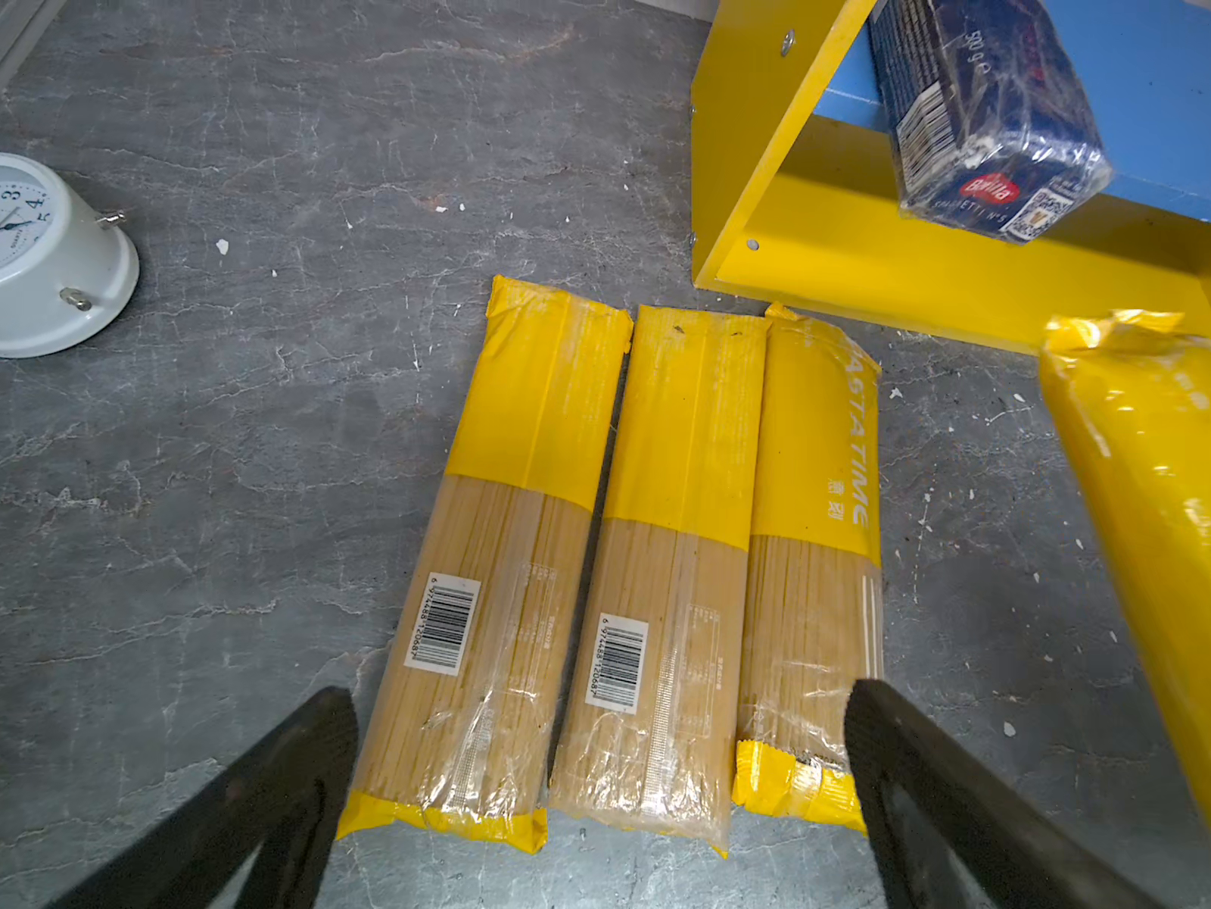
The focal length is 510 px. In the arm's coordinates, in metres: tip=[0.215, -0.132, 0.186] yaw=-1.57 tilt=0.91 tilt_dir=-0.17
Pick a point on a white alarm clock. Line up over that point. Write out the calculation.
White alarm clock: pixel (1, 257)
Spot straight below the gripper: (528, 699)
Gap right in the image ≈ -0.257 m
Gap up in the image ≈ 0.178 m
Image right, in the arm's axes = (cos(yaw), sin(yaw)) = (cos(-1.57), sin(-1.57)) = (0.001, -1.000)
Image up, in the arm's axes = (-sin(yaw), cos(yaw)) = (1.000, 0.001)
Move = gap right * image right + gap up * image up = -0.257 * (0.001, -1.000) + 0.178 * (1.000, 0.001) = (0.178, 0.257) m
Target = tip + move = (0.215, -0.132) + (0.178, 0.257) = (0.393, 0.125) m
Length of the move = sqrt(0.178^2 + 0.257^2) = 0.313 m
Already lined up (within 0.02 m)? 0.313 >= 0.02, so no
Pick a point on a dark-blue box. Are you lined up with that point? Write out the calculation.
Dark-blue box: pixel (994, 134)
Spot straight below the gripper: (528, 699)
Gap right in the image ≈ 0.148 m
Gap up in the image ≈ 0.176 m
Image right, in the arm's axes = (cos(yaw), sin(yaw)) = (cos(-1.57), sin(-1.57)) = (0.001, -1.000)
Image up, in the arm's axes = (-sin(yaw), cos(yaw)) = (1.000, 0.001)
Move = gap right * image right + gap up * image up = 0.148 * (0.001, -1.000) + 0.176 * (1.000, 0.001) = (0.176, -0.148) m
Target = tip + move = (0.215, -0.132) + (0.176, -0.148) = (0.391, -0.280) m
Length of the move = sqrt(0.176^2 + (-0.148)^2) = 0.230 m
Lined up (within 0.02 m)? 0.230 >= 0.02, so no
